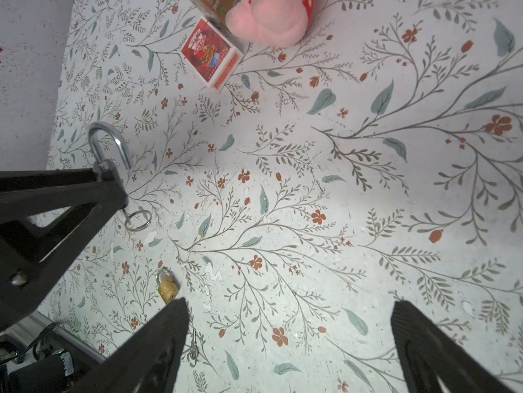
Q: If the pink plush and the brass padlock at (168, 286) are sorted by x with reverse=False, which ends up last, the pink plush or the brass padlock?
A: the pink plush
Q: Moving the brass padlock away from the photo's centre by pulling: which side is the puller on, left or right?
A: left
